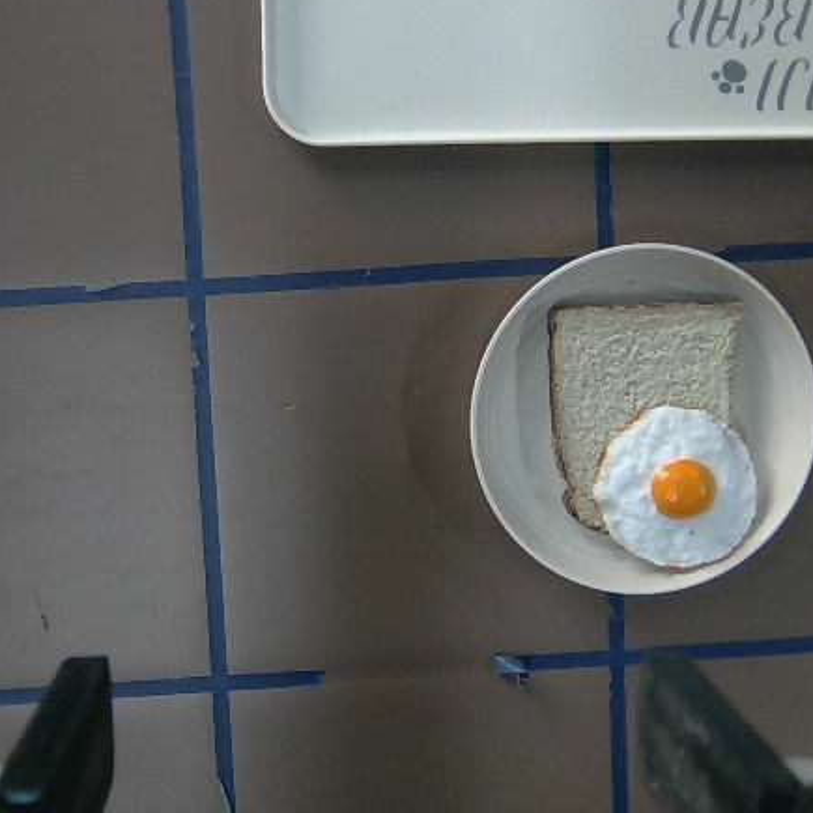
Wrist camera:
How much is the width of the fried egg? Give it in inches. No need to be exact. Digits only. 4
